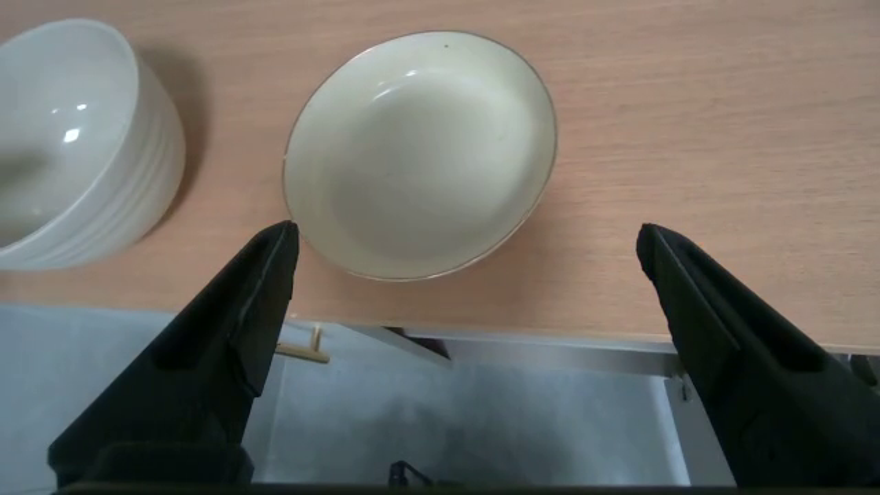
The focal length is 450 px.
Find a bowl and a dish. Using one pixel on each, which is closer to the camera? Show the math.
Bowl: pixel (76, 139), depth: about 31.3 cm
Dish: pixel (420, 151), depth: about 25.3 cm
Compare the depths: 25.3 < 31.3
Closer to the camera: dish
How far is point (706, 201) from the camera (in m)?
0.196
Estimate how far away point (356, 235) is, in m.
0.236
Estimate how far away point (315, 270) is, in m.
0.239
